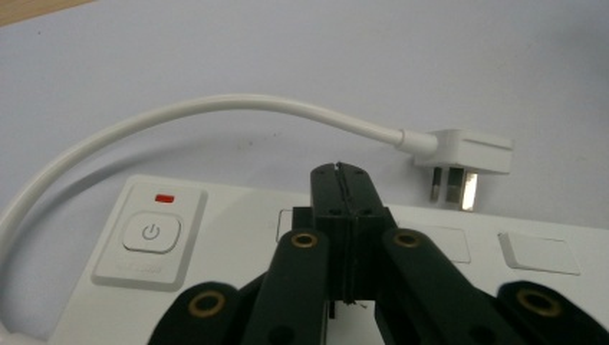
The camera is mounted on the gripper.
[request] I'm curious how wide the power button seen at <151, 236> is.
A) 3.9cm B) 8.4cm C) 1.8cm
[reply] C
[request] How far away does the power strip sit from the point where this was shot?
A) 6.9cm B) 4.3cm C) 11.0cm
[reply] C
[request] When you look at this photo, can you tell me which of the two, the power button seen at <151, 236> or the plug, is positioned farther away from the camera that took it?
A) the power button B) the plug
[reply] B
